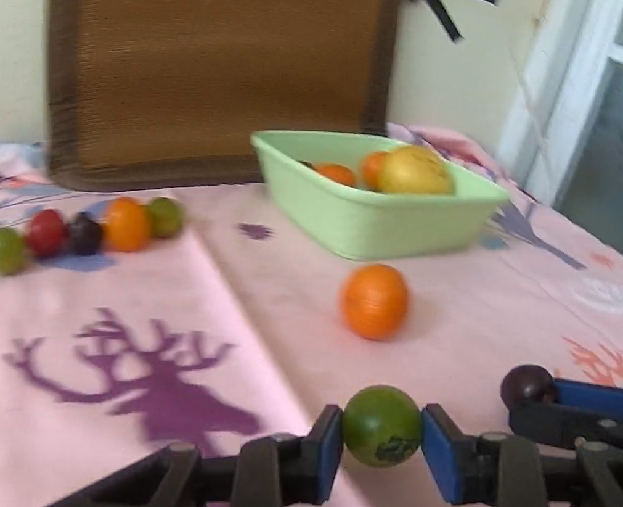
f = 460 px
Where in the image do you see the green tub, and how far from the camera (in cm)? (378, 218), 29 cm
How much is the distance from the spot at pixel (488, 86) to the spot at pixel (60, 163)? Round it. 58 cm.
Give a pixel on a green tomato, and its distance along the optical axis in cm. (381, 426), 13 cm
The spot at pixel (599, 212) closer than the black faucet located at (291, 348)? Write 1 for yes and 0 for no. The camera can't see the black faucet from here.
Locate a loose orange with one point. (373, 301)
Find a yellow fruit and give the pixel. (415, 172)
